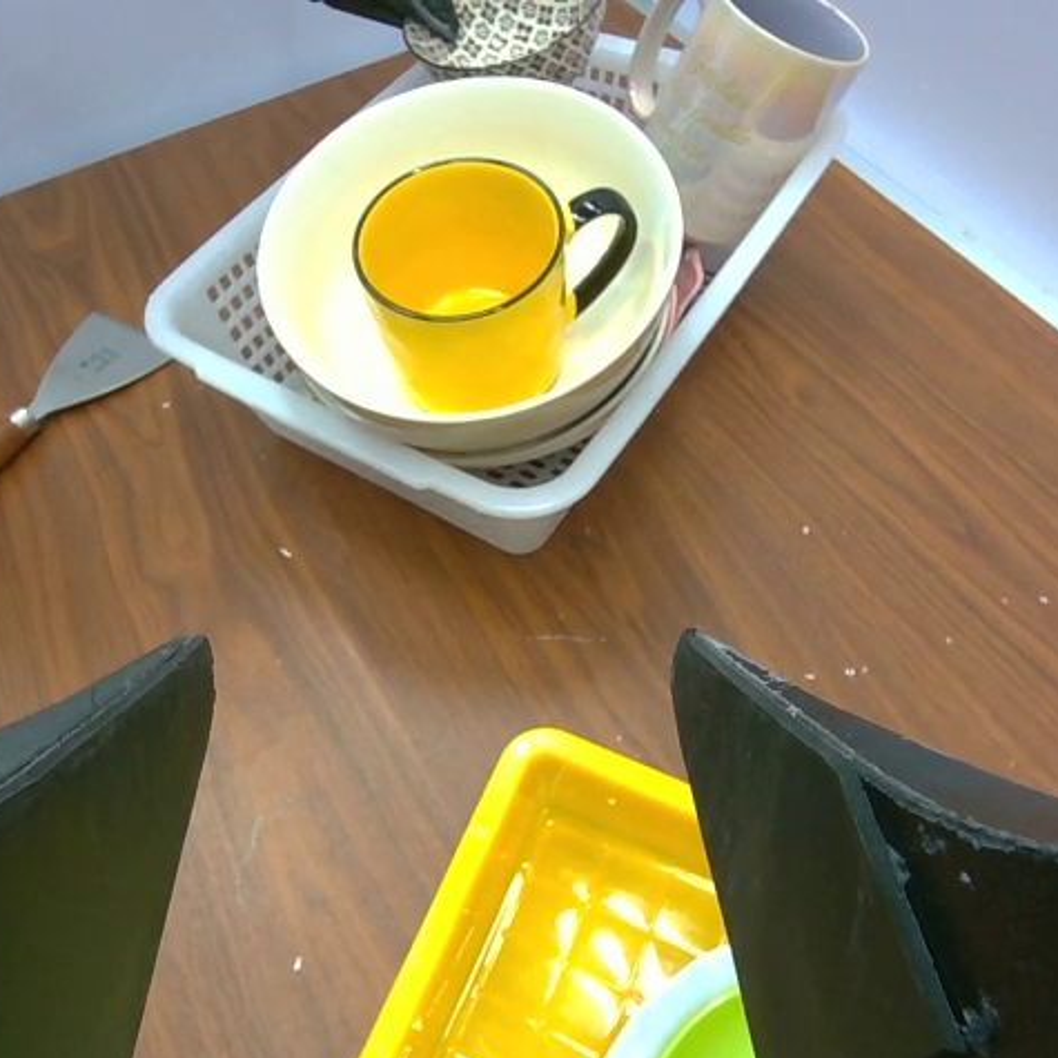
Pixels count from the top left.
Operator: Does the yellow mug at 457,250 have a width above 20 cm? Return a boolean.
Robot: False
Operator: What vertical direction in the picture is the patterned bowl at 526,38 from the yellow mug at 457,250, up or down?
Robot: up
